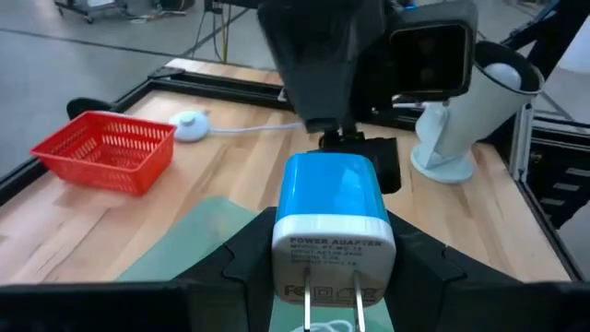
1. How do the spot at (106, 33) and the blue-and-white USB power adapter at (332, 217) compare, which is closer to the camera?
the blue-and-white USB power adapter at (332, 217)
2. I'm trying to tell which is farther from the camera, the spot at (326, 318) or the spot at (222, 118).
the spot at (222, 118)
3. The spot at (63, 119) — depth? Report lengths in metres.
about 1.98 meters
4. From the camera, how far is the spot at (212, 36)? Report lengths in metres.
about 3.31 meters
5. Please estimate how far the spot at (76, 82) lies from the blue-and-white USB power adapter at (332, 217). Report lengths in metres.
about 2.97 meters
